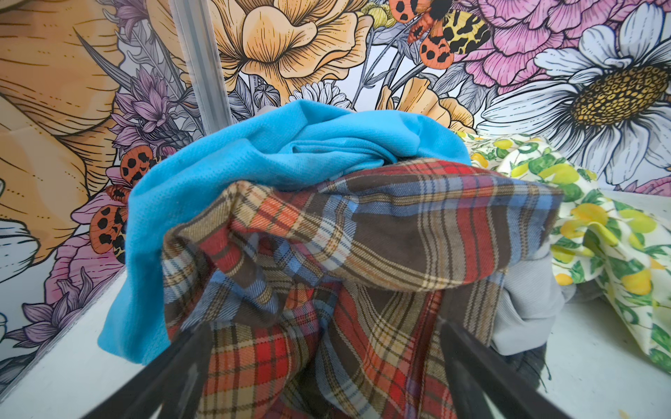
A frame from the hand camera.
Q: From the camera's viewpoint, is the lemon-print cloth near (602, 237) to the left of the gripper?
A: no
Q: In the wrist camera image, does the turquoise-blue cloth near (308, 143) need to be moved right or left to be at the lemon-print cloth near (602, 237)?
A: right
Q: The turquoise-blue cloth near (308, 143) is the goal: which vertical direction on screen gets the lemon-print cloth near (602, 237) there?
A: up
